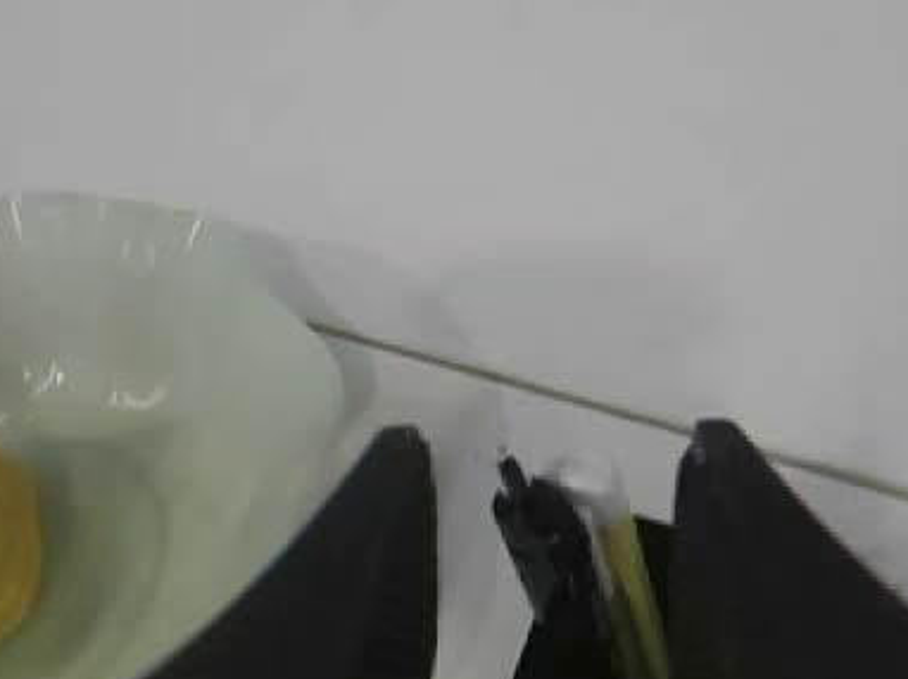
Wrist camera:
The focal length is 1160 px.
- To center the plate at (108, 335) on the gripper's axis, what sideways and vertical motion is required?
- Shift 0.139 m to the left and 0.121 m down.
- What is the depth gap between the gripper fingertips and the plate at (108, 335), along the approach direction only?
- Approx. 0.236 m.
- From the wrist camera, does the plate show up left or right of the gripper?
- Easy: left.
